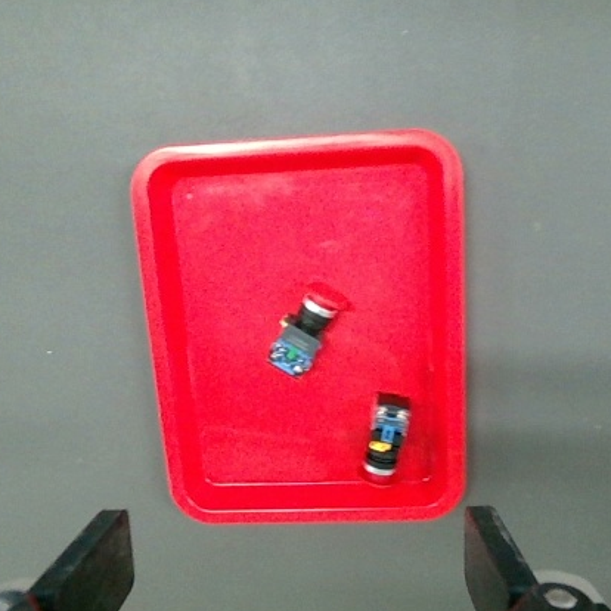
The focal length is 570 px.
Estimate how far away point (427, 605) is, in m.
0.560
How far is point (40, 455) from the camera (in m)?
0.553
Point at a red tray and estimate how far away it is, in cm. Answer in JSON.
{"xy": [245, 223], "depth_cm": 49.2}
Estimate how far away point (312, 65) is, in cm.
46.1
